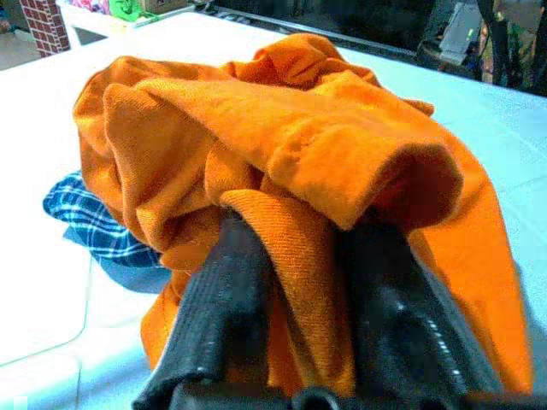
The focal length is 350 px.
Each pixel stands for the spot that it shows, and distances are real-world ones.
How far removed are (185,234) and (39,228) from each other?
0.16 metres

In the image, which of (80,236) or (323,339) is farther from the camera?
(80,236)

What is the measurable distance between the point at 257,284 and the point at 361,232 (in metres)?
0.03

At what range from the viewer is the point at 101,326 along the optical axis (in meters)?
0.18

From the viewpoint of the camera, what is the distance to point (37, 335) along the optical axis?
6.64 inches

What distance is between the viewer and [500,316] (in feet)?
0.50

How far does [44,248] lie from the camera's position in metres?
0.20

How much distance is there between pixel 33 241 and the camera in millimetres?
207

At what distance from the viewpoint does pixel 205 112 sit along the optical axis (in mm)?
87

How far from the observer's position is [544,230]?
299 mm

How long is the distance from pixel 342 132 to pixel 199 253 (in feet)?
0.20

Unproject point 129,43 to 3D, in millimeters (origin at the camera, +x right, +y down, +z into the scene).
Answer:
(-205, -223, 494)

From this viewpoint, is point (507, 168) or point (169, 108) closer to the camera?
point (169, 108)

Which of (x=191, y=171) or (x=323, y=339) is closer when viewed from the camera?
(x=323, y=339)

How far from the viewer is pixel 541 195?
0.34 metres

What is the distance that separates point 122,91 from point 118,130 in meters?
0.01

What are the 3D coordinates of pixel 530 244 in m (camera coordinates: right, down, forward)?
(0.209, 0.036, 0.280)

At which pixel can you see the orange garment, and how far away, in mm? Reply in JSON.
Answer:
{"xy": [282, 128], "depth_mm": 72}
